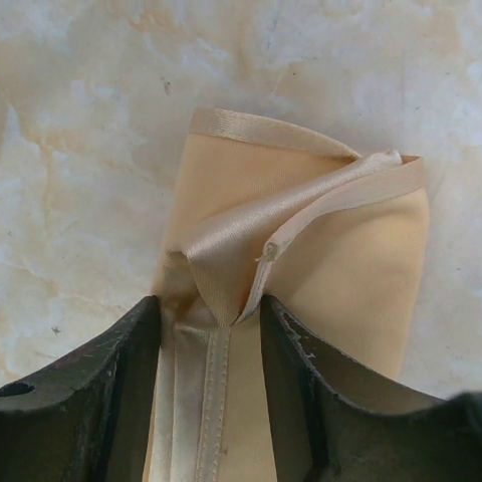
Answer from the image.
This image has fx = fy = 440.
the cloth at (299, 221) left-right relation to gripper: Right
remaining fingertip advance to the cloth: 1.7 centimeters
